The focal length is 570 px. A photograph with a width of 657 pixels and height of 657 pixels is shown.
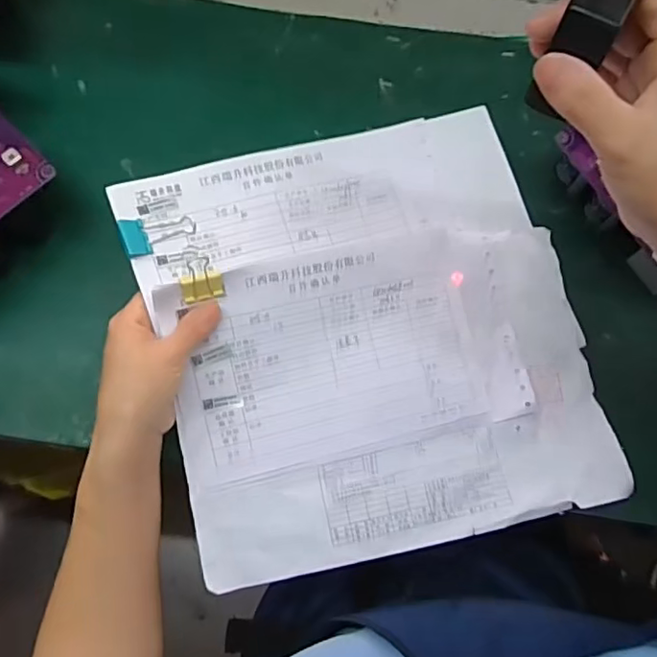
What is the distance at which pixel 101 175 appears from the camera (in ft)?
1.521

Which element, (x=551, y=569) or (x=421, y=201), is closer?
(x=421, y=201)

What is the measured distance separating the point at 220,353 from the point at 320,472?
10.6 centimetres

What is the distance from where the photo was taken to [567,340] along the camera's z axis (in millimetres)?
411

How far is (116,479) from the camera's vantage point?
13.08 inches

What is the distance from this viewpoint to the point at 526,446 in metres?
0.393

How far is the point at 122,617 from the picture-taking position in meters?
0.338

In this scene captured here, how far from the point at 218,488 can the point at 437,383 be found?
6.57 inches

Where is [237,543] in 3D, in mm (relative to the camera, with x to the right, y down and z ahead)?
(-59, 141, 371)

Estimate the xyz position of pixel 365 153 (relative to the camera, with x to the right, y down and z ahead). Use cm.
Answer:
(2.9, -13.2, 43.6)

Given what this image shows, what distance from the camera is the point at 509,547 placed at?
480 millimetres

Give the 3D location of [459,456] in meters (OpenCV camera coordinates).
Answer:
(0.093, 0.090, 0.391)

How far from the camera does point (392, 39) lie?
0.497 meters

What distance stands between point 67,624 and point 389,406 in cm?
23.6

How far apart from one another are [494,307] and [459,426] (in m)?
0.091

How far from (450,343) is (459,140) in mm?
163

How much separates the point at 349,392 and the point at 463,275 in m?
0.120

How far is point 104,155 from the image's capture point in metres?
0.471

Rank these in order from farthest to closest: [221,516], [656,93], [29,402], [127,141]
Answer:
[127,141]
[29,402]
[221,516]
[656,93]

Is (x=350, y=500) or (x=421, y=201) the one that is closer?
(x=350, y=500)

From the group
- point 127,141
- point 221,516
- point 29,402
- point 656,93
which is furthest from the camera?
point 127,141

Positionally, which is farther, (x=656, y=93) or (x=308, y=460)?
(x=308, y=460)

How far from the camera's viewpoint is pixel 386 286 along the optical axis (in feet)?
1.334
